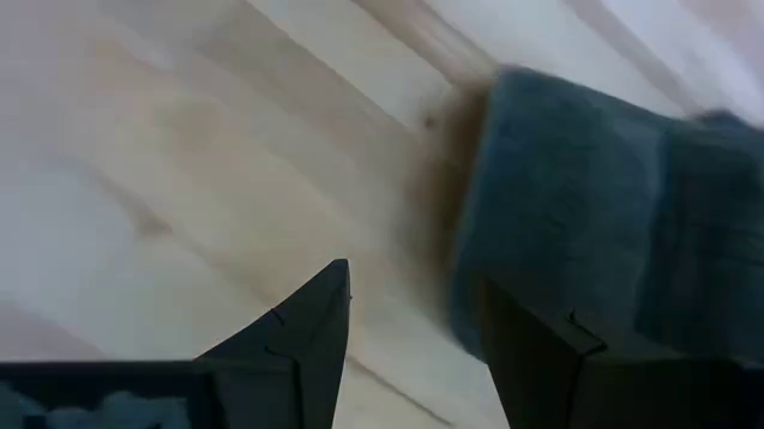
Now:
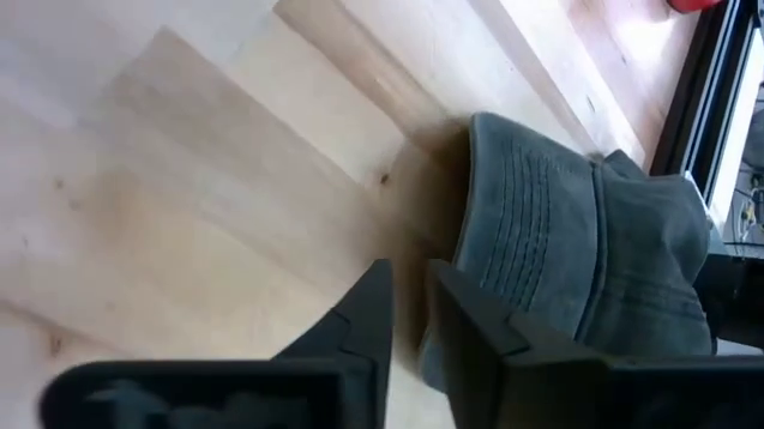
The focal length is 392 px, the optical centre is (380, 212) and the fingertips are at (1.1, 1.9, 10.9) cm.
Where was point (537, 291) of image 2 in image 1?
[574, 237]
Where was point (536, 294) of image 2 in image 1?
[573, 239]
